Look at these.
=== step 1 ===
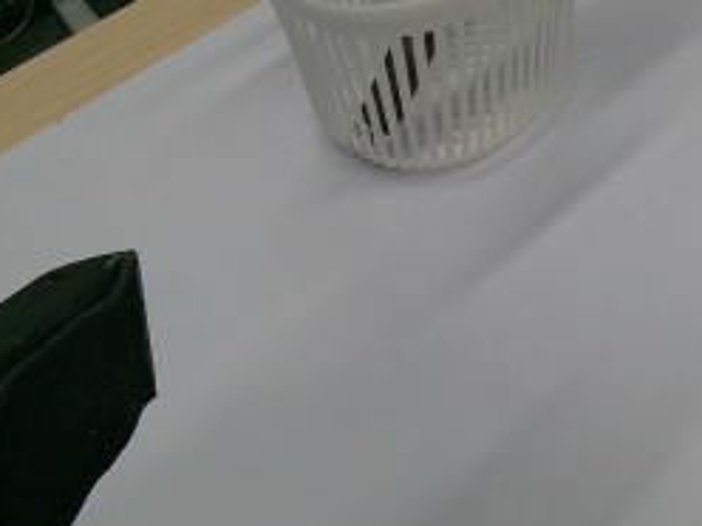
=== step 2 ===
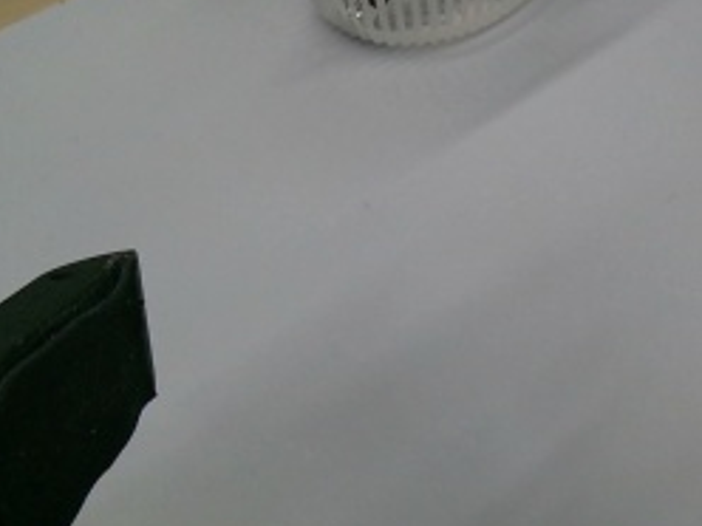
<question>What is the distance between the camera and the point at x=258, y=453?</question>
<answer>About 0.182 m.</answer>
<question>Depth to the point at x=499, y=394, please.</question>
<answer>About 0.180 m.</answer>
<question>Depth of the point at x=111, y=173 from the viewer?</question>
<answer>About 0.258 m.</answer>
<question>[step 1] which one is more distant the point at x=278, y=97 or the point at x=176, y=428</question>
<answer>The point at x=278, y=97.</answer>
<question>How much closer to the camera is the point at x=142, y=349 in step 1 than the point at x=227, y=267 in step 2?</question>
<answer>0.131 m.</answer>
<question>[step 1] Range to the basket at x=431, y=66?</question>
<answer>About 0.214 m.</answer>
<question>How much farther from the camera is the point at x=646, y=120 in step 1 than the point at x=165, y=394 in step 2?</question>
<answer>0.067 m.</answer>
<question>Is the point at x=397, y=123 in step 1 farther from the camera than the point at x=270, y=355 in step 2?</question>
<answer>Yes.</answer>
